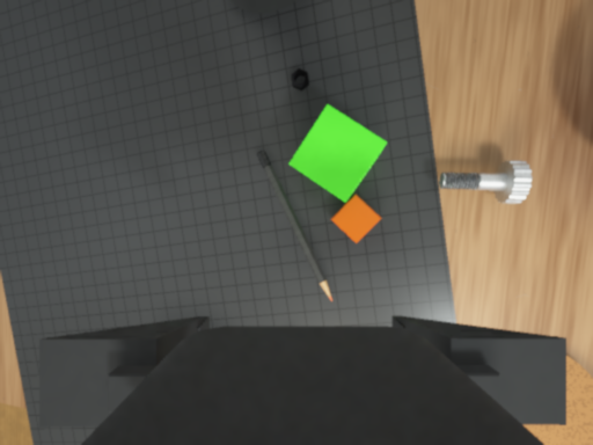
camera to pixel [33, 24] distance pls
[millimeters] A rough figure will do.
275 mm
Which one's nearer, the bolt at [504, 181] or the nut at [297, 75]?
The bolt
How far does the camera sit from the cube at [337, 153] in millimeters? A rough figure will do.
189 mm
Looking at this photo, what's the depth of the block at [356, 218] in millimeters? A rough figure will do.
217 mm
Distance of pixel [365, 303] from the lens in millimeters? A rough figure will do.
237 mm
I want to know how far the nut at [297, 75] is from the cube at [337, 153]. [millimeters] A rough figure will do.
86 mm
